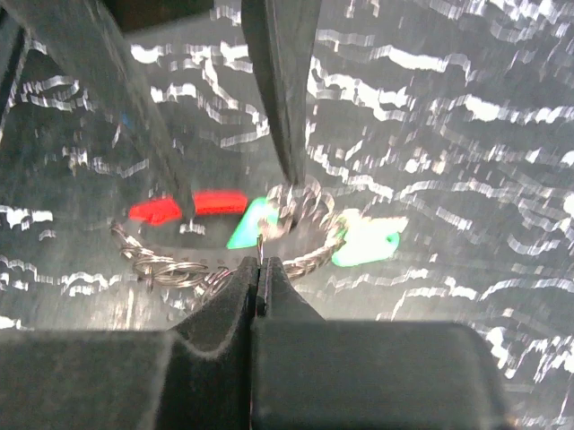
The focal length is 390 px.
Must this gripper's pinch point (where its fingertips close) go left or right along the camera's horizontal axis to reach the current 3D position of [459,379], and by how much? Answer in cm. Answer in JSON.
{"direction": "right", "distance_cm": 2.4}

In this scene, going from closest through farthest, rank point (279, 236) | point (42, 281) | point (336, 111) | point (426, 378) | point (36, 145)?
point (426, 378), point (279, 236), point (42, 281), point (36, 145), point (336, 111)

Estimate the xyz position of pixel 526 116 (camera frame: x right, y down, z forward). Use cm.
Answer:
(19.6, -8.0, 31.8)

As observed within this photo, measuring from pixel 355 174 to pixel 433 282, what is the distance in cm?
9.2

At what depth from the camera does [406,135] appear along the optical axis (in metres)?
0.295

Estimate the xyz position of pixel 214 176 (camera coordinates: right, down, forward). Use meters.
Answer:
(-0.049, -0.026, 0.263)

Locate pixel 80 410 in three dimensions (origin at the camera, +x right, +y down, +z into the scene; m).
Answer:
(-0.016, 0.015, 0.029)

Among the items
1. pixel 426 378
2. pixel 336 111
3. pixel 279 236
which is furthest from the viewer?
pixel 336 111

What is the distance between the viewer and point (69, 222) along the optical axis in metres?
0.241

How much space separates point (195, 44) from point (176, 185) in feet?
0.638

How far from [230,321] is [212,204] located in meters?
0.172

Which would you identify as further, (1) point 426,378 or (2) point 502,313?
(2) point 502,313

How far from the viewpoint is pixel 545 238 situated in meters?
0.289

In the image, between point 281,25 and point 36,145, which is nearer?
point 281,25

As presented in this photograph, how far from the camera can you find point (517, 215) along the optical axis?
11.46 inches

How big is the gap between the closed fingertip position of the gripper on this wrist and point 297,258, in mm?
23

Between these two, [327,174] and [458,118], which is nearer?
[327,174]

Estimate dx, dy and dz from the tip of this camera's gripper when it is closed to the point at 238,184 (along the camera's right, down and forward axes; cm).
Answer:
(-2.3, -4.0, 11.5)

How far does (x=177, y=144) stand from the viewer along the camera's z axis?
0.873 ft

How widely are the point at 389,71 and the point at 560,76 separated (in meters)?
0.156

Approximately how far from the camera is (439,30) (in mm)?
329

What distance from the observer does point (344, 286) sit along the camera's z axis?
10.09 inches

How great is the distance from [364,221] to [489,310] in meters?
0.105

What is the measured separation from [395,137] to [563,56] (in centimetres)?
18.6

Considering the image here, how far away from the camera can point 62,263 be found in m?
0.233

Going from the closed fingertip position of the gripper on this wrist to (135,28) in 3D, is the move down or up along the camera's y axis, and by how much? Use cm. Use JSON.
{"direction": "up", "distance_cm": 9.2}

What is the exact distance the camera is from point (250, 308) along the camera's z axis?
93 mm
